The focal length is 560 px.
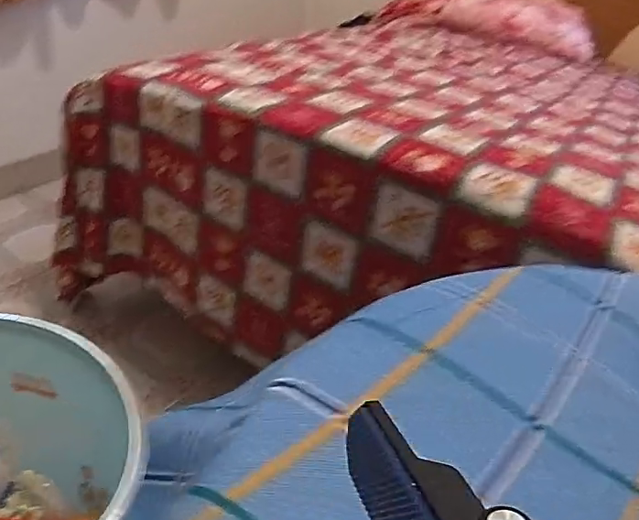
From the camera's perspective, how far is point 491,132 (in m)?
0.83

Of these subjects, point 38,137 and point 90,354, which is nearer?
point 90,354

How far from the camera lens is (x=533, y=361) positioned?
1.130ft

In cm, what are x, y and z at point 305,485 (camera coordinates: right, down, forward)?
(-0.3, 10.0, 23.9)

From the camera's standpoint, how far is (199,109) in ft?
2.74

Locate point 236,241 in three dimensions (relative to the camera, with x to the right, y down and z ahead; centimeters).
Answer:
(-13.1, -3.0, 89.1)

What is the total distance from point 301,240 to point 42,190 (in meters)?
1.36

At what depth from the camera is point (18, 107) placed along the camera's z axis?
1.67 m

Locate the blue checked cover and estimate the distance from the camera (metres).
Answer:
(492, 400), 0.310 metres

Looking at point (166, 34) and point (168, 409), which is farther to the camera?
point (166, 34)

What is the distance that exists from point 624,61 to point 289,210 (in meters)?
2.04

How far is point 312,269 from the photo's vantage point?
32.48 inches

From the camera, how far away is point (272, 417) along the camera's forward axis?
27.6 centimetres

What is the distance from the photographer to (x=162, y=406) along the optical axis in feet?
3.46

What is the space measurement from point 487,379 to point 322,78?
2.579 ft

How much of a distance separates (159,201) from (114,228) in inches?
6.28

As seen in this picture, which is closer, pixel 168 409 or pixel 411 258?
pixel 411 258

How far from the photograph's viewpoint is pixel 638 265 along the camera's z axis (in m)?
0.55
